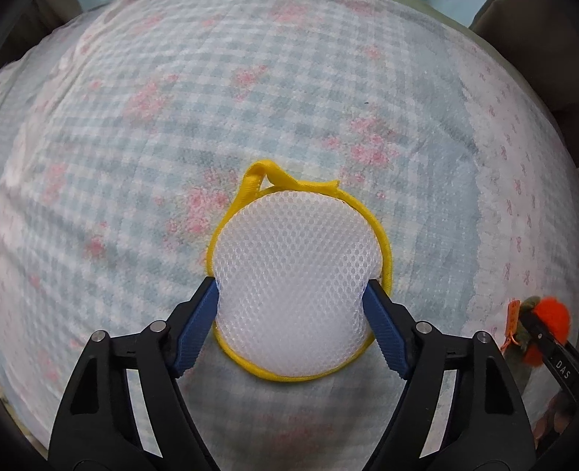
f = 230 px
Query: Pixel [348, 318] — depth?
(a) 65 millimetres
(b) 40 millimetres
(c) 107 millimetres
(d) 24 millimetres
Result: c
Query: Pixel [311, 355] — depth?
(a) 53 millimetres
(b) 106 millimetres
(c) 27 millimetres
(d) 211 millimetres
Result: b
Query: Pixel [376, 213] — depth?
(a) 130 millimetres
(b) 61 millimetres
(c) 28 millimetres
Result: a
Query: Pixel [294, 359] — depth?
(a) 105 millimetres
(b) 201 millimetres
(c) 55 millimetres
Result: a
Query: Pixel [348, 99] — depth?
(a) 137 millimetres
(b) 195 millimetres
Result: a
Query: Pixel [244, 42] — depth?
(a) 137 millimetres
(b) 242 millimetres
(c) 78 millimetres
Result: a
